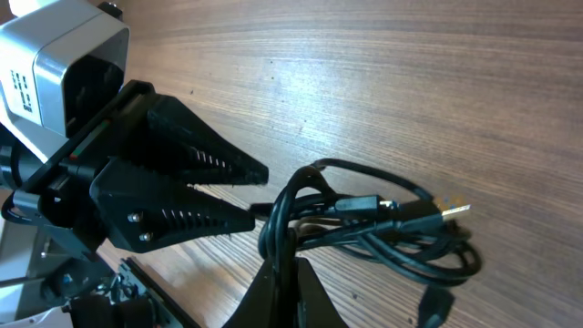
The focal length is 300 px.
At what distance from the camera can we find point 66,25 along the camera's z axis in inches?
4.24

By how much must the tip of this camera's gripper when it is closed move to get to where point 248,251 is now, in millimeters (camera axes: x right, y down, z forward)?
(-61, 98, 351)

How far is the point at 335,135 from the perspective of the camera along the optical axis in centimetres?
38.3

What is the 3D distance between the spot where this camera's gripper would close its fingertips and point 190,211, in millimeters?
76

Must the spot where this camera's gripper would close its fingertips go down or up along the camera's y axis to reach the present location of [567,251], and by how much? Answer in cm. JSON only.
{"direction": "down", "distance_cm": 4.0}

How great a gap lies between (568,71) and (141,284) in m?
0.672

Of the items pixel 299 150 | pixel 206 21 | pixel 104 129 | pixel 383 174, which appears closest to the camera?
pixel 104 129

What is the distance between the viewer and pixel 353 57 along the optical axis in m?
0.379

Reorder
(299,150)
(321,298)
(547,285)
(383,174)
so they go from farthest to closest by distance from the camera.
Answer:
(299,150) → (383,174) → (547,285) → (321,298)

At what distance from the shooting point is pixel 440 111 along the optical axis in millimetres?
316

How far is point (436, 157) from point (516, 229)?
0.096 metres

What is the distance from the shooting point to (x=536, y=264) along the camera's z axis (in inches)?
10.22

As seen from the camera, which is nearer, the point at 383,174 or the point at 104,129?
the point at 104,129

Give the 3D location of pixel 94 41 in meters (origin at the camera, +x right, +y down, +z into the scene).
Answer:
(-0.074, -0.046, 0.111)

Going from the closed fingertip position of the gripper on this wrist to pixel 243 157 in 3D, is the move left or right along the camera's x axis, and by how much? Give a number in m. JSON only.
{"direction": "left", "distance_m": 0.027}

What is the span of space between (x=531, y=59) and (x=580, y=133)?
0.079 metres

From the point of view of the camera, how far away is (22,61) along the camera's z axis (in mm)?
100

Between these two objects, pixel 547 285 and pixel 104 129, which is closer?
pixel 104 129

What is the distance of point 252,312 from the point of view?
6.0 cm

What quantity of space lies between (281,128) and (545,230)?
31.4cm

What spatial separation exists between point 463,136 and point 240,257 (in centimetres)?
34.2

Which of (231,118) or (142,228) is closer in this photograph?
(142,228)

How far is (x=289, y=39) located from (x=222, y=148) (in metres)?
0.324

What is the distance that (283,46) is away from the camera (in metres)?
0.446

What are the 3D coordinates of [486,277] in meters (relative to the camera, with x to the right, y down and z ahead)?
(0.189, 0.109, 0.279)

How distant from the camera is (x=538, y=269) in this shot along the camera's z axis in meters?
0.258

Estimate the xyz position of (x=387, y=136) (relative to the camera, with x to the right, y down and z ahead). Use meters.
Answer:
(0.116, -0.032, 0.345)
